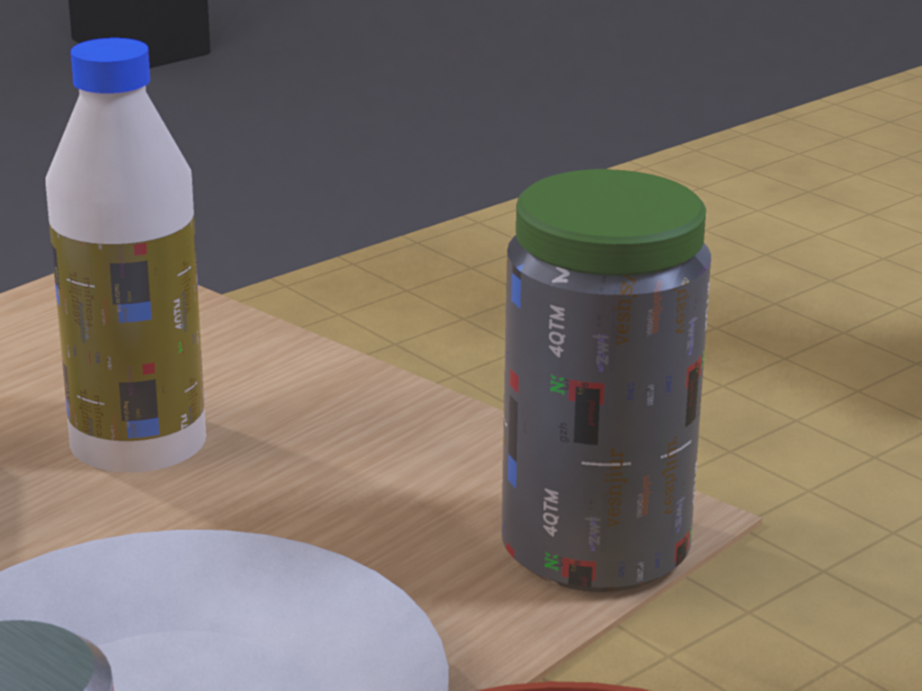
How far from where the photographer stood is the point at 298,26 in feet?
11.25

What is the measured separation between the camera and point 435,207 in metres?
2.68

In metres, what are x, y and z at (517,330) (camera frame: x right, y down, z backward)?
(0.020, -0.005, -0.713)

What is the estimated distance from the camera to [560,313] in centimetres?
69.3

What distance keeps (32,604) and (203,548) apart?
0.217ft

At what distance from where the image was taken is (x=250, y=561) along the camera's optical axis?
731mm

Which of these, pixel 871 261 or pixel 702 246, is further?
pixel 871 261

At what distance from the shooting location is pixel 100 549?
731mm

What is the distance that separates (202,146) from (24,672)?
2.46m

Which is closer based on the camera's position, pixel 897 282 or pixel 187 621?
pixel 187 621

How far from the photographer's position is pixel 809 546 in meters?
0.78

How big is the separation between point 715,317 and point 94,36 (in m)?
2.47

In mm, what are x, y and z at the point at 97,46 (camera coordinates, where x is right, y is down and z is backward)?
(-144, -119, -777)

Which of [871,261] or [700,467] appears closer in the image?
[700,467]

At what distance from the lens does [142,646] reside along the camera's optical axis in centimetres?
70.4

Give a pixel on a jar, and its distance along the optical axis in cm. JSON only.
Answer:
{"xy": [603, 377], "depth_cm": 69.9}

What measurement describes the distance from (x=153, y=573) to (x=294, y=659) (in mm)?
68

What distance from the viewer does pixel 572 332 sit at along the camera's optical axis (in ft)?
2.28
